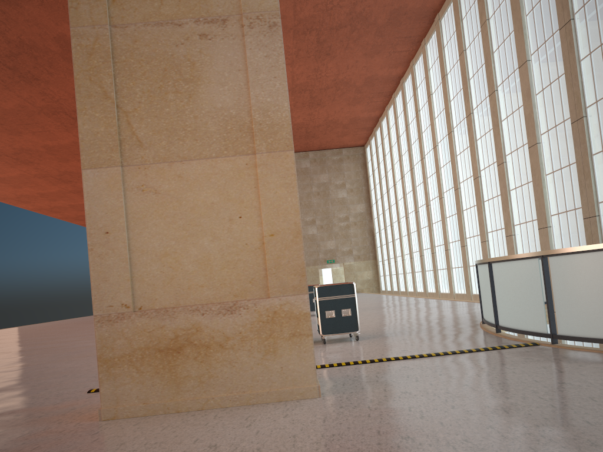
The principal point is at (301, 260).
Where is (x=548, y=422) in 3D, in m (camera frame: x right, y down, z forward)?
(2.42, 1.60, 5.11)

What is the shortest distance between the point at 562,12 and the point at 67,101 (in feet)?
113

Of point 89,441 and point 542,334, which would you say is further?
point 542,334

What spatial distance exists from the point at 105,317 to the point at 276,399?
2654 mm

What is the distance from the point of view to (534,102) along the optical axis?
851 inches

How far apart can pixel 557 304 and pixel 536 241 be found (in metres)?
14.5

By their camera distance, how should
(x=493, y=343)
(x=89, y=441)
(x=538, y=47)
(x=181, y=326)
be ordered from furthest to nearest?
(x=538, y=47)
(x=493, y=343)
(x=181, y=326)
(x=89, y=441)

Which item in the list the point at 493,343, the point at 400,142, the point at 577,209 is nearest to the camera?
the point at 493,343

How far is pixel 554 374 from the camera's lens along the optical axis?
7.27 metres

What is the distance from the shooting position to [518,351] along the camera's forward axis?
30.9 ft

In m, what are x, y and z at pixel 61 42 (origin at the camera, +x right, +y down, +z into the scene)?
(-14.25, -12.92, 30.95)

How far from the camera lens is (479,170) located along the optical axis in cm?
2812

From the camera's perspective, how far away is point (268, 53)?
7.53m

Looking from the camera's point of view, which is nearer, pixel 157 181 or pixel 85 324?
pixel 157 181

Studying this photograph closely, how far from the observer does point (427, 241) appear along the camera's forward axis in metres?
39.8

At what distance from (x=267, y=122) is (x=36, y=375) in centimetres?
957

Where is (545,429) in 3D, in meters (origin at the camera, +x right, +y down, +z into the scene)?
(2.30, 1.60, 4.91)

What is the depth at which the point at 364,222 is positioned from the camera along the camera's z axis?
61860mm

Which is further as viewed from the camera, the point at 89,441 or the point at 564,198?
the point at 564,198

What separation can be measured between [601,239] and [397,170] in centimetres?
3015

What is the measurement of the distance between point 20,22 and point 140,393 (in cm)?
2887

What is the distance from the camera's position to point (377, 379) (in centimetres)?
817

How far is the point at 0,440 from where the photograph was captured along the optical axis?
21.8 ft
